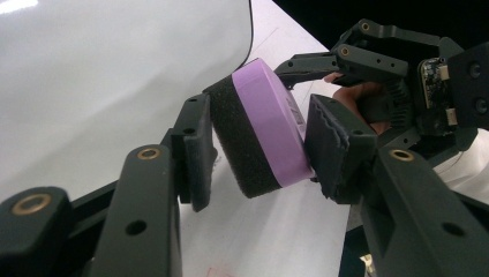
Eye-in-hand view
Actual length of the black felt, please. Report lengths in mm. Digits only.
58

what depth is the black felt at
Report lengths in mm. Digits only.
115

